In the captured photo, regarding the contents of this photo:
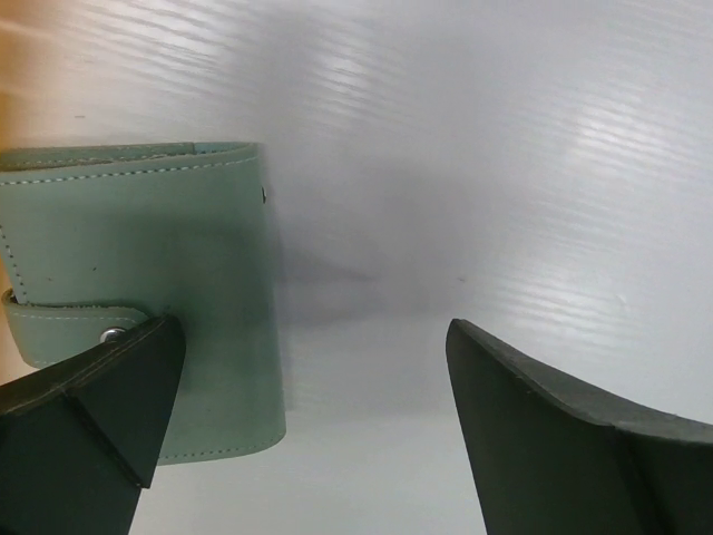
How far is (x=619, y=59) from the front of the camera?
15.5 cm

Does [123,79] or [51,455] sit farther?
[123,79]

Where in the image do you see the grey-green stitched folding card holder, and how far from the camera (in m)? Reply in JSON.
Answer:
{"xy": [140, 245], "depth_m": 0.132}

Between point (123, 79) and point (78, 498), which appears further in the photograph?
point (123, 79)

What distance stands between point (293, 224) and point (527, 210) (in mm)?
80

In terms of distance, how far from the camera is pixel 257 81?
14.0 cm

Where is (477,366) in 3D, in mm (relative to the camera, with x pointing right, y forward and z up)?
(29, 118, -24)

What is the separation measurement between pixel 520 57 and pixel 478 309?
0.084 meters

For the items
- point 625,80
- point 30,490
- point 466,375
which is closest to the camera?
point 30,490

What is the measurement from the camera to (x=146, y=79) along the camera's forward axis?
135 millimetres

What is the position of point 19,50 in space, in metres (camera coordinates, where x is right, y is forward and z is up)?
(-0.093, 0.127, 0.060)

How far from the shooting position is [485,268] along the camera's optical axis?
17.3 centimetres

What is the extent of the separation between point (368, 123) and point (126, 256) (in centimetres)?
8.1

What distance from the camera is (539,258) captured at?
0.175 metres

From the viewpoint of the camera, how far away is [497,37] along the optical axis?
0.147 meters

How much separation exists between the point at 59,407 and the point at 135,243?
0.061 m

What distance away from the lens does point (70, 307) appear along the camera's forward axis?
0.133 meters

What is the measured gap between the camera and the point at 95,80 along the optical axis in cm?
13.3
